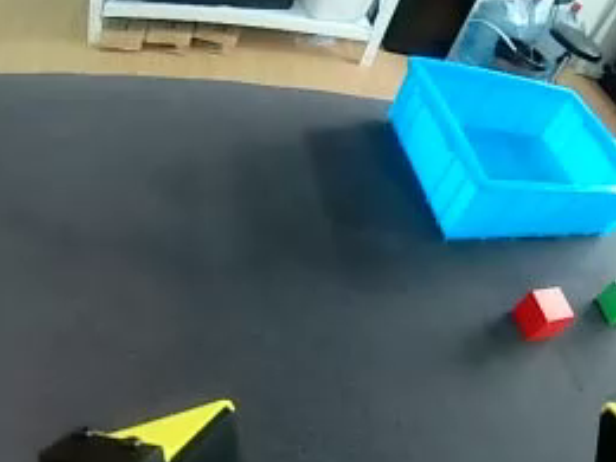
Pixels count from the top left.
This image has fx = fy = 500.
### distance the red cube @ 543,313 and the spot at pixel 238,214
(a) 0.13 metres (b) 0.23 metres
b

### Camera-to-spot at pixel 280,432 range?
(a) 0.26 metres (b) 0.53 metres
a

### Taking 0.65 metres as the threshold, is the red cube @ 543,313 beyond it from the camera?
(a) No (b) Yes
a

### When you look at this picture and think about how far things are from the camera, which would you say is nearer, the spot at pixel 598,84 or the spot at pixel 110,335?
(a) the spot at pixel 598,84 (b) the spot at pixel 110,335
b

